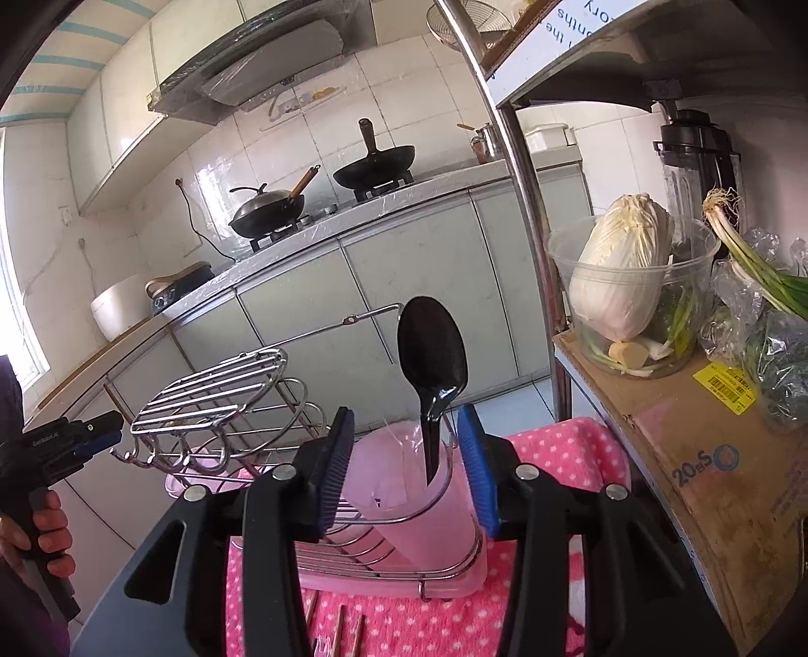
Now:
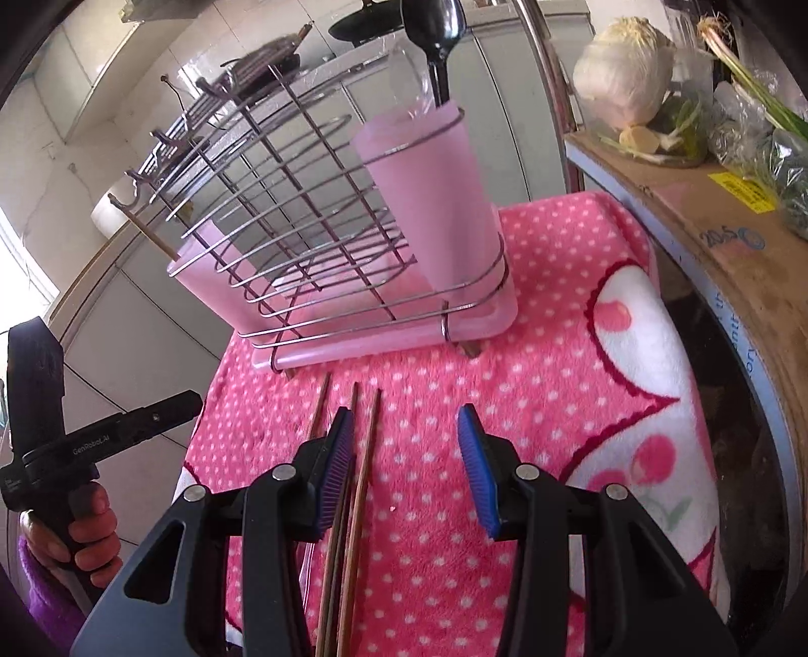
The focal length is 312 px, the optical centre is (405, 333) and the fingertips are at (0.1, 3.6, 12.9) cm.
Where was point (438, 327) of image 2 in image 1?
[415, 588]
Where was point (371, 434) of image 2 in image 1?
[356, 649]
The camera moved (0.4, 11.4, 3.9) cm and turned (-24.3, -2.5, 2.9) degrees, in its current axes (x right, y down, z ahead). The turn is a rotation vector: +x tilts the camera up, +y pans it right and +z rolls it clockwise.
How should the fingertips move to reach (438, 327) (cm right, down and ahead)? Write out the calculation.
Same point in image 1: (415, 588)
Lens distortion: too large to triangulate
Estimated depth ≈ 21.8 cm
Right of the camera = (x − centre x) × depth / focal length = (438 − 405) × 21.8 / 312 = 2.3 cm
Down from the camera = (y − centre y) × depth / focal length = (327 − 333) × 21.8 / 312 = -0.4 cm
Offset = (right, down, depth) − fingertips = (2.3, -0.4, 21.8) − (0.1, 3.6, 12.9) = (2.2, -4.0, 8.9) cm
Between the fingers? no
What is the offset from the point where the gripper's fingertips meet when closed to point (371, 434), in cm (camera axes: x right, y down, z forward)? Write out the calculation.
Same point in image 1: (356, 649)
Lens distortion: too large to triangulate
Estimated depth ≈ 22.6 cm
Right of the camera ≈ -2.6 cm
Down from the camera ≈ 7.6 cm
Offset = (right, down, depth) − fingertips = (-2.6, 7.6, 22.6) − (0.1, 3.6, 12.9) = (-2.7, 4.0, 9.7) cm
Between the fingers? no
